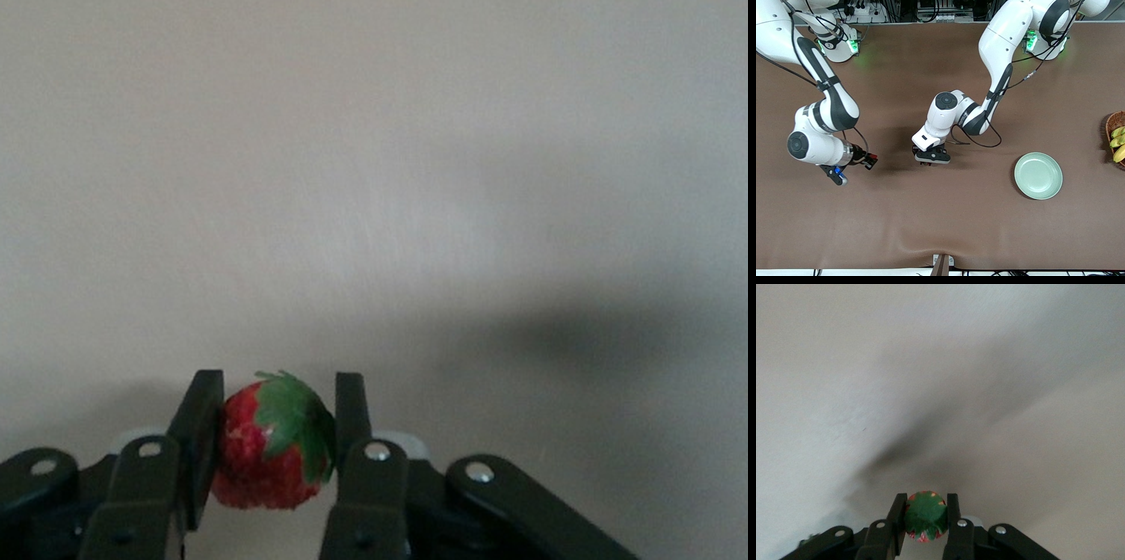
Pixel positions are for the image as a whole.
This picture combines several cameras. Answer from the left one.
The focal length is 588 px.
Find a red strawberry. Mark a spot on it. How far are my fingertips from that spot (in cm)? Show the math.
Where the fingertips would meet: at (277, 428), depth ~ 16.4 cm
Red strawberry: at (265, 450), depth ~ 13.3 cm
Ahead = object depth - fingertip depth = 13.3 - 16.4 = -3.1 cm
Right of the fingertips ~ -0.1 cm
Down from the fingertips ~ -0.7 cm
Straight-line distance = sqrt(ahead**2 + right**2 + down**2) = sqrt((-3.1)**2 + (-0.1)**2 + (-0.7)**2) = 3.2 cm
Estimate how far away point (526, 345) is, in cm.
23.2
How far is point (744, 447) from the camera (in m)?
0.247
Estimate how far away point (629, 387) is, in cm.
23.9
